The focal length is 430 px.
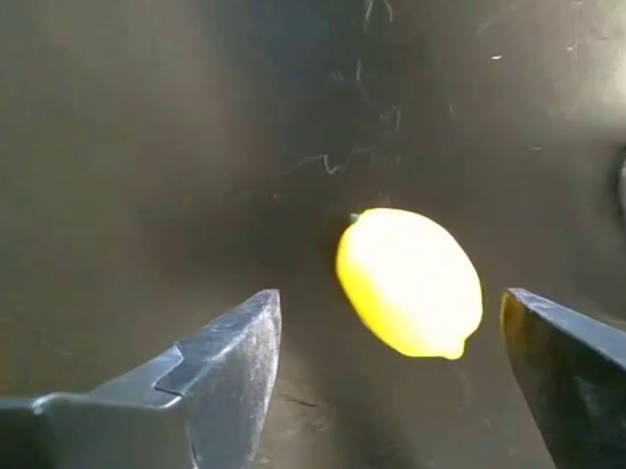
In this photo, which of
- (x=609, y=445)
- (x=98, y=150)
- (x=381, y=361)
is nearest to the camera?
(x=609, y=445)

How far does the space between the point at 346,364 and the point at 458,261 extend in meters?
0.076

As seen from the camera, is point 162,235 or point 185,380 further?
point 162,235

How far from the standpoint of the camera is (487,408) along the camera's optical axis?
0.218m

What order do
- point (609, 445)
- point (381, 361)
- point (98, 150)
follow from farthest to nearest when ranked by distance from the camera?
point (381, 361) → point (98, 150) → point (609, 445)

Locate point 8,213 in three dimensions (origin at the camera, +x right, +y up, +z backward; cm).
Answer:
(-11.7, 0.8, -17.8)

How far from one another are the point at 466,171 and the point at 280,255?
99 millimetres

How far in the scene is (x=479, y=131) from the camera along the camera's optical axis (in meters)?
0.205

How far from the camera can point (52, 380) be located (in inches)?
7.29

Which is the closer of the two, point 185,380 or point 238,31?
point 185,380

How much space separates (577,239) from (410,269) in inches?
4.72

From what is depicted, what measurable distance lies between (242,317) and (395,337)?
0.314 feet

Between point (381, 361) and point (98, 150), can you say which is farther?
point (381, 361)

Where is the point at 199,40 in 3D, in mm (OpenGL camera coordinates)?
(-47, 81, -183)

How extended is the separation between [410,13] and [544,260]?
141 mm

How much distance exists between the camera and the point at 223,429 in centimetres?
7.2

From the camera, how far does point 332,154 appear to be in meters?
0.195

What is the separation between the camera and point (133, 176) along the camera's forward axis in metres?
0.184

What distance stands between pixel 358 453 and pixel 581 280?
0.150m

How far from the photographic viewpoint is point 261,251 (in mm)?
194

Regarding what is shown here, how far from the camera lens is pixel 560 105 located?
0.211 m

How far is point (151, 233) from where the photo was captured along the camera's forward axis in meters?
0.186

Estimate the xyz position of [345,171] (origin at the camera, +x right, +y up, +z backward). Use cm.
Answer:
(1.5, 2.9, -19.7)
